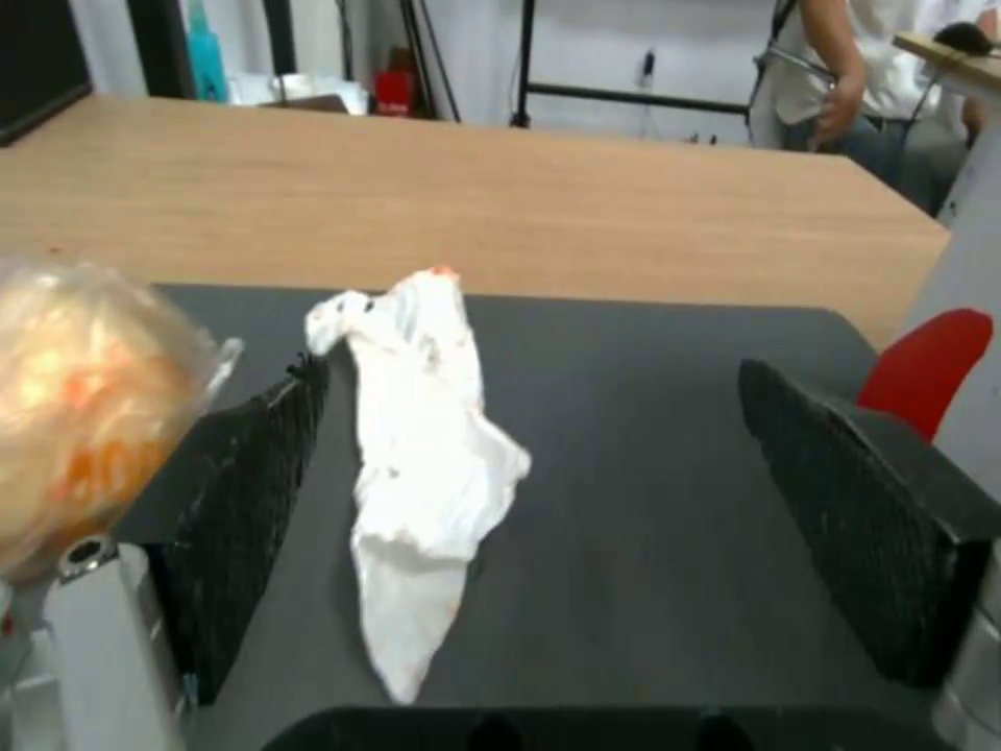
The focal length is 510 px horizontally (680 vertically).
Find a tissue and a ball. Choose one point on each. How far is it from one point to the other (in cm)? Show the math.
Tissue: pixel (422, 458), depth ~ 19.3 cm
Ball: pixel (84, 407), depth ~ 16.2 cm
Difference in the image plane ~ 10.5 cm
Depth difference = 19.3 - 16.2 = 3.1 cm
Distance = sqrt(difference in the image plane**2 + depth difference**2) = sqrt(10.5**2 + 3.1**2) = 10.9 cm
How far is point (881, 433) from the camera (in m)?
0.090
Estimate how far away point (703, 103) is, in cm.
259.3
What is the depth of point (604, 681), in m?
0.166
